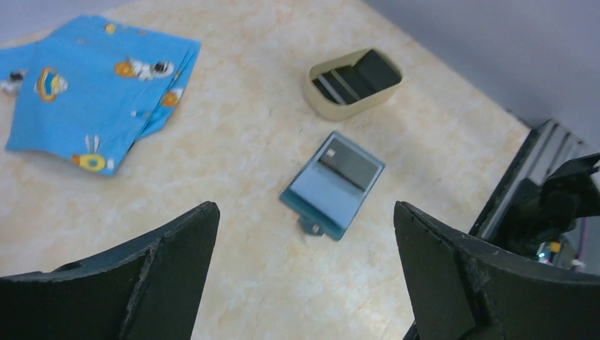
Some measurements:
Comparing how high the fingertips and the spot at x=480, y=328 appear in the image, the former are higher.
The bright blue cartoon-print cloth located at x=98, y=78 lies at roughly 43.7 cm from the camera.
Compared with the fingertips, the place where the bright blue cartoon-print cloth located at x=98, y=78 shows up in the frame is higher.
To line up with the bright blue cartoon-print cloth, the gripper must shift left.
